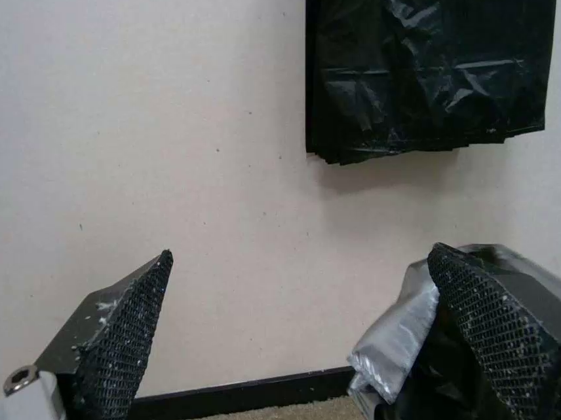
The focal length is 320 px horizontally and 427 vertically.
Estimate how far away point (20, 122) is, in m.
0.519
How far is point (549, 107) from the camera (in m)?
0.548
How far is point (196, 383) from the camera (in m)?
0.664
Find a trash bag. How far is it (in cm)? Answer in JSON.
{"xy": [413, 70], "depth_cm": 46.5}
